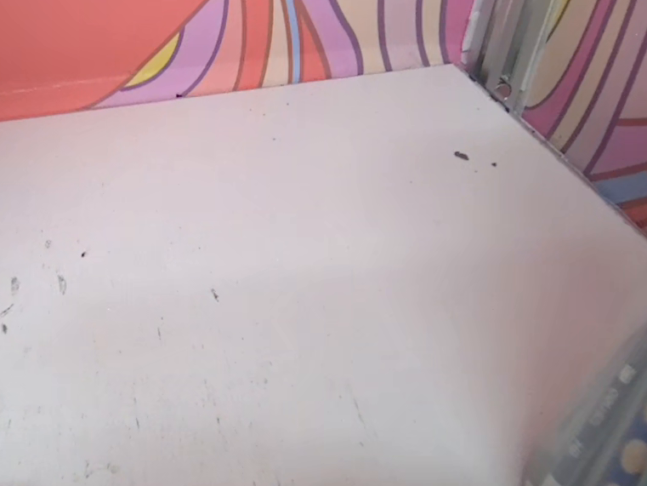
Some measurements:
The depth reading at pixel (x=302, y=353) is 9.7 inches.
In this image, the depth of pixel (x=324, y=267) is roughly 11.4 inches.
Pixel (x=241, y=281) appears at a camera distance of 10.8 inches.
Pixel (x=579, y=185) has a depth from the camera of 14.6 inches.
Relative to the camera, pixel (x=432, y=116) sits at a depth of 16.2 inches.
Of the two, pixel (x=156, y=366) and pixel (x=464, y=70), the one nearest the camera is pixel (x=156, y=366).
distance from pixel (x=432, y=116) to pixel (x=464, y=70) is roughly 3.8 inches
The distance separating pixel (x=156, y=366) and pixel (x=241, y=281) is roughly 2.4 inches.
